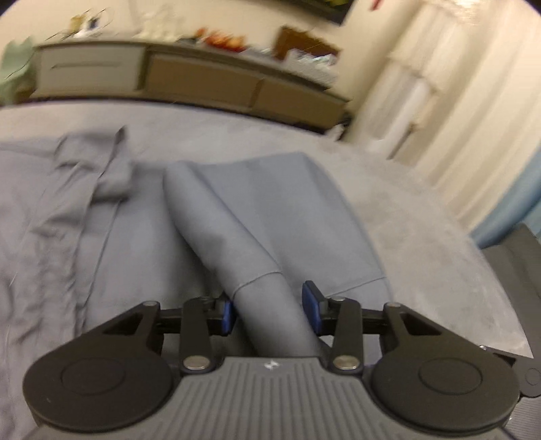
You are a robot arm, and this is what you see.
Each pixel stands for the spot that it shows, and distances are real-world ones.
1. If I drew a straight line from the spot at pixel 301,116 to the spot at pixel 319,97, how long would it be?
0.15 metres
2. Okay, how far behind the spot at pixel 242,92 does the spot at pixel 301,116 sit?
0.19 metres
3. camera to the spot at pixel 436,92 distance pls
1.22 metres
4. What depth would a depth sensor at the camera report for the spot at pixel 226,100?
1.11 metres
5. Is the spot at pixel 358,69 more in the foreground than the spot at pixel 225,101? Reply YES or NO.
NO
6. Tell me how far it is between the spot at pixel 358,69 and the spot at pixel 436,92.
0.58 metres
